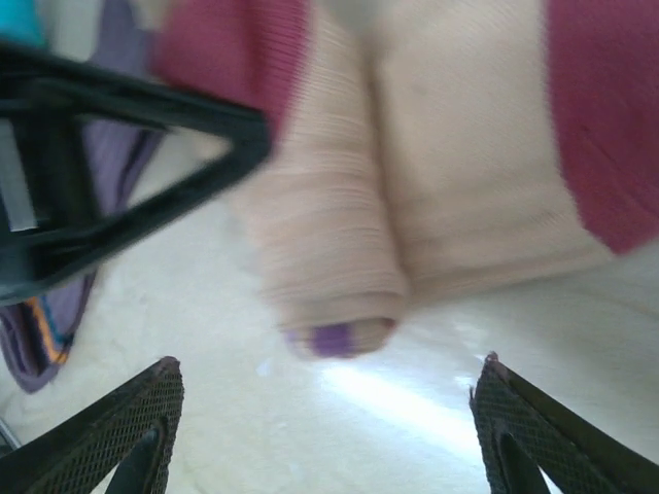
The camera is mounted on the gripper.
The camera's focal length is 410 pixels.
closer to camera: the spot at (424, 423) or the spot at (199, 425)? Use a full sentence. Between the spot at (424, 423) and the spot at (199, 425), the lens is nearest to the spot at (424, 423).
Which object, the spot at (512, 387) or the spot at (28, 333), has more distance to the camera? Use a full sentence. Of the spot at (512, 387) and the spot at (28, 333), the more remote from the camera is the spot at (28, 333).
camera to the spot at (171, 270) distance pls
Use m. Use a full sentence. From where the picture was taken, the spot at (171, 270) is about 0.219 meters away.
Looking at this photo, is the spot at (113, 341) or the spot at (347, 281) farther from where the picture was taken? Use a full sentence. Comparing the spot at (113, 341) with the spot at (347, 281), the object at greater depth is the spot at (113, 341).
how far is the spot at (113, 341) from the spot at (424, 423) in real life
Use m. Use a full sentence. The segment joining the spot at (424, 423) and the spot at (113, 341) has a length of 0.209 meters.
